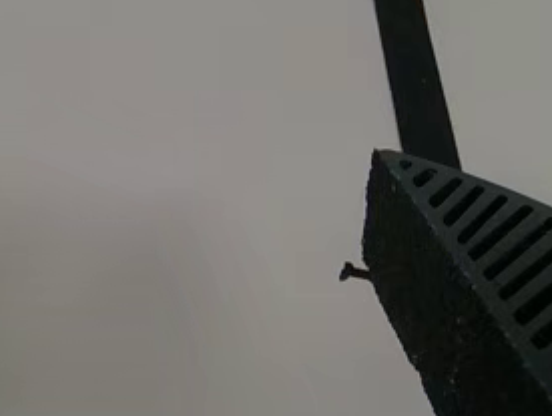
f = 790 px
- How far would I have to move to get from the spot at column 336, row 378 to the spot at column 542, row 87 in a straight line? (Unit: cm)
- approx 18.3 centimeters
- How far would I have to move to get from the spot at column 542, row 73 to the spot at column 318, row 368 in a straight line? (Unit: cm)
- approx 19.2 centimeters
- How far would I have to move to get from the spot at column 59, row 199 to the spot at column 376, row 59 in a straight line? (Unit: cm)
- approx 16.6 centimeters
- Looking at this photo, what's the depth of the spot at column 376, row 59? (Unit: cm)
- The camera is 38.4 centimeters from the spot at column 376, row 59.
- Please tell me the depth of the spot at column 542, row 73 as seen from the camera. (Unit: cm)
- It's about 39.0 centimeters away.
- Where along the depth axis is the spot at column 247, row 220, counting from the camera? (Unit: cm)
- Close to 32.2 centimeters.
